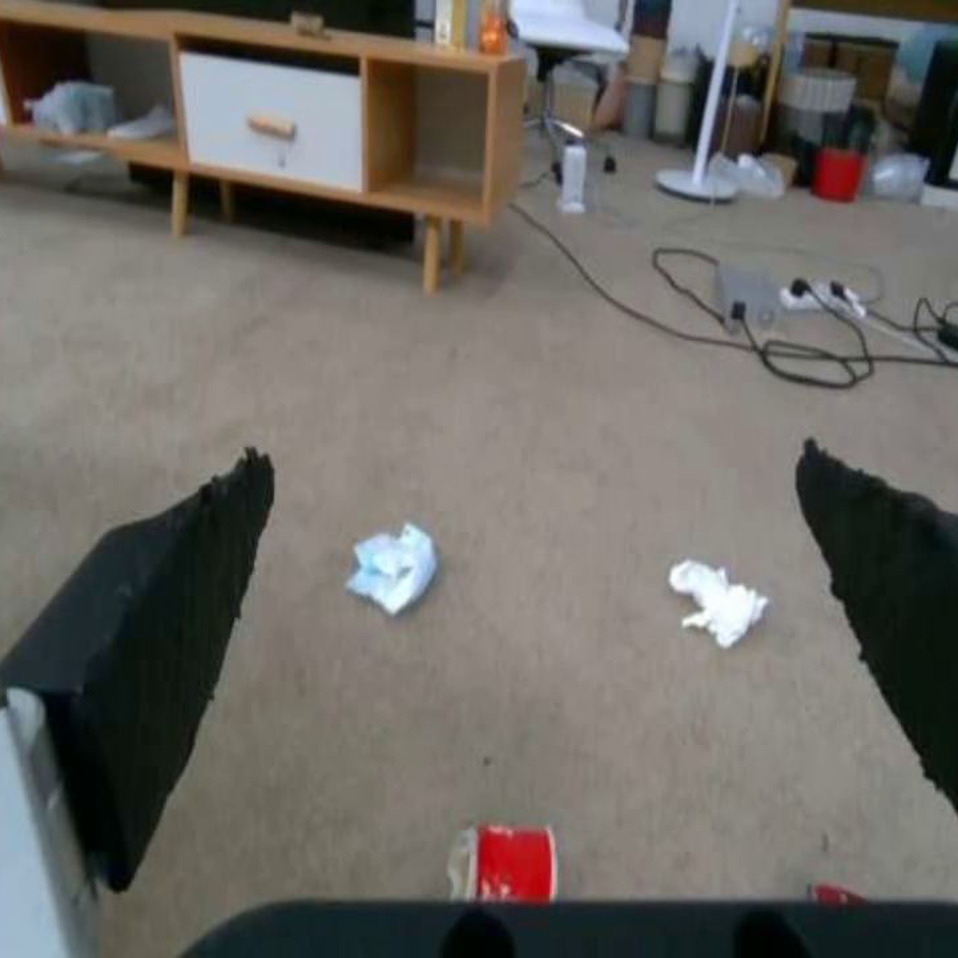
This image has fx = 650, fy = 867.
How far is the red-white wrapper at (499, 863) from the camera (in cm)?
53.5
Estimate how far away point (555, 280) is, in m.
1.661
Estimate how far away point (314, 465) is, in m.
0.950
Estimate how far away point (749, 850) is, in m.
0.565
